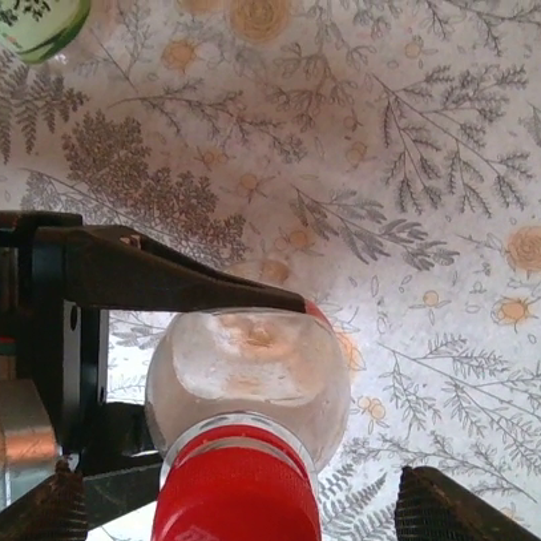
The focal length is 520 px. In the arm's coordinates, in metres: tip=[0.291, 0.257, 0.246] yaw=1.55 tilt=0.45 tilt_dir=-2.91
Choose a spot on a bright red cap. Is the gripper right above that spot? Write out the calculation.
Bright red cap: at (237, 539)
Going straight down, the gripper lands at: (242, 497)
Offset right in the picture ≈ -0.001 m
Offset up in the picture ≈ -0.006 m
Picture right, in the arm's axes = (cos(yaw), sin(yaw)) = (cos(1.55), sin(1.55)) = (0.021, 1.000)
Picture up, in the arm's axes = (-sin(yaw), cos(yaw)) = (-1.000, 0.021)
Move = offset right × picture right + offset up × picture up = -0.001 × (0.021, 1.000) + (-0.006) × (-1.000, 0.021) = (0.006, -0.001) m
New position = tip + move = (0.291, 0.257) + (0.006, -0.001) = (0.297, 0.256) m
Distance to move = √(0.006² + (-0.001)²) = 0.006 m
Lined up (within 0.02 m)? 0.006 < 0.02, so yes
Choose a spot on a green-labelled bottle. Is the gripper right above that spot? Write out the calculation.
Green-labelled bottle: at (24, 20)
Going straight down, the gripper lands at: (242, 497)
Offset right in the picture ≈ -0.129 m
Offset up in the picture ≈ 0.184 m
Picture right, in the arm's axes = (cos(yaw), sin(yaw)) = (cos(1.55), sin(1.55)) = (0.021, 1.000)
Picture up, in the arm's axes = (-sin(yaw), cos(yaw)) = (-1.000, 0.021)
Move = offset right × picture right + offset up × picture up = -0.129 × (0.021, 1.000) + 0.184 × (-1.000, 0.021) = (-0.187, -0.125) m
New position = tip + move = (0.291, 0.257) + (-0.187, -0.125) = (0.104, 0.132) m
Distance to move = √((-0.187)² + (-0.125)²) = 0.225 m
Lined up (within 0.02 m)? 0.225 ≥ 0.02, so no
